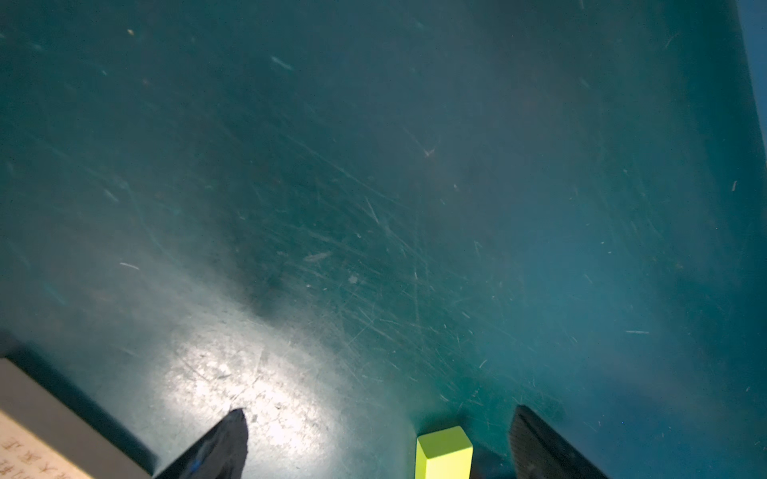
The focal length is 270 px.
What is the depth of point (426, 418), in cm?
15.9
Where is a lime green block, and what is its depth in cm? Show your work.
Position in the image: (443, 448)
Opposite edges: (416, 452), (472, 452)
Apparent size = 472 - 416 = 56 px
True size ~ 3.3 cm
Distance = focal length * true size / apparent size = 270 * 3.3 / 56 = 15.9 cm
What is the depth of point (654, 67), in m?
0.136
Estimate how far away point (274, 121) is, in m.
0.101
